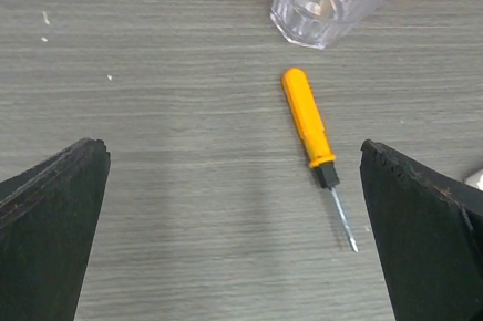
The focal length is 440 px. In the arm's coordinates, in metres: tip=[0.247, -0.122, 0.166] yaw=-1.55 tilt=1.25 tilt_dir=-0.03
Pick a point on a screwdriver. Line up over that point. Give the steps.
Screwdriver: pixel (302, 104)
Where the gripper would land: (204, 209)
Gap right in the picture ~ 0.065 m
Gap up in the picture ~ 0.071 m
Picture right, in the arm's axes = (cos(yaw), sin(yaw)) = (cos(-1.55), sin(-1.55)) = (0.021, -1.000)
Picture up, in the arm's axes = (-sin(yaw), cos(yaw)) = (1.000, 0.021)
Move = gap right * picture right + gap up * picture up = 0.065 * (0.021, -1.000) + 0.071 * (1.000, 0.021) = (0.072, -0.064) m
Target = tip + move = (0.247, -0.122) + (0.072, -0.064) = (0.319, -0.186) m
Distance to move = sqrt(0.072**2 + (-0.064)**2) = 0.096 m
Already lined up (within 0.02 m)? 0.096 >= 0.02, so no
